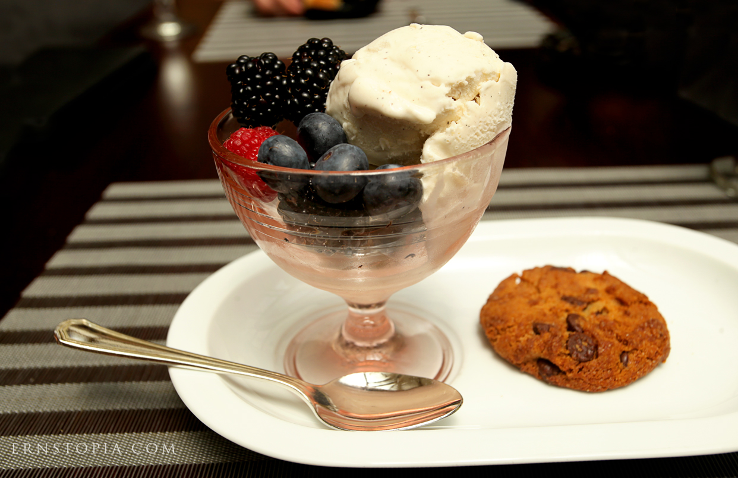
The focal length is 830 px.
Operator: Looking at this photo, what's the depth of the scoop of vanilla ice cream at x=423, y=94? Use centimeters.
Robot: Close to 25.3 cm.
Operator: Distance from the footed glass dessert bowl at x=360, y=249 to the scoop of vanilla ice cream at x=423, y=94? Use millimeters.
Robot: It's about 51 mm.
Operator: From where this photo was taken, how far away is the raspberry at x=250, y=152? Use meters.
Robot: Approximately 0.263 m.
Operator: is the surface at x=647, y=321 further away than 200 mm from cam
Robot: yes
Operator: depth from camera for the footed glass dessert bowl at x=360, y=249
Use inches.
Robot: About 10.1 in.
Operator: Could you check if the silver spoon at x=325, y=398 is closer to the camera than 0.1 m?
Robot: no
